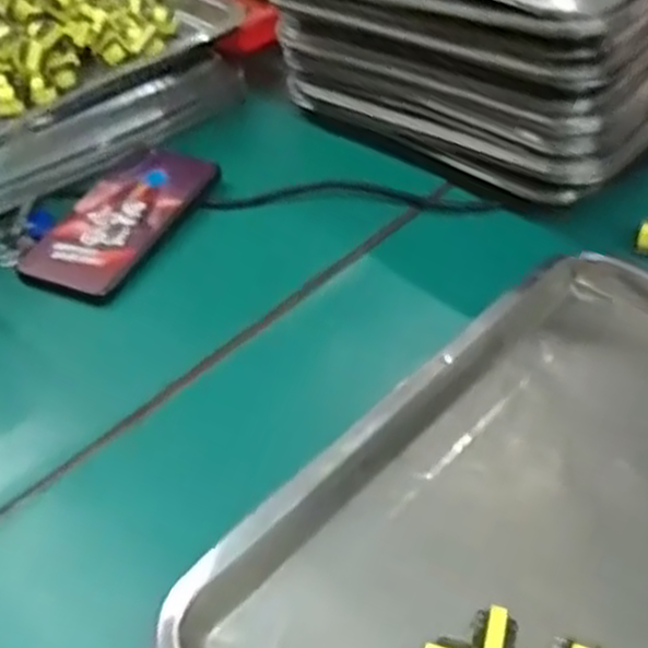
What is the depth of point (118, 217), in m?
0.586
